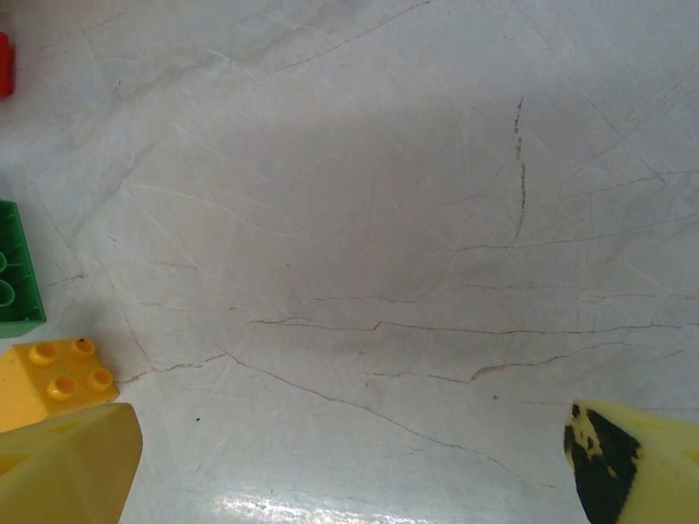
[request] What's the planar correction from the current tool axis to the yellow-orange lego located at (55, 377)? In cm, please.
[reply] 11.1 left, then 3.7 down
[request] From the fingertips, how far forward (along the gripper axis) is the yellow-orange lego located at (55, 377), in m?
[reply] 0.057
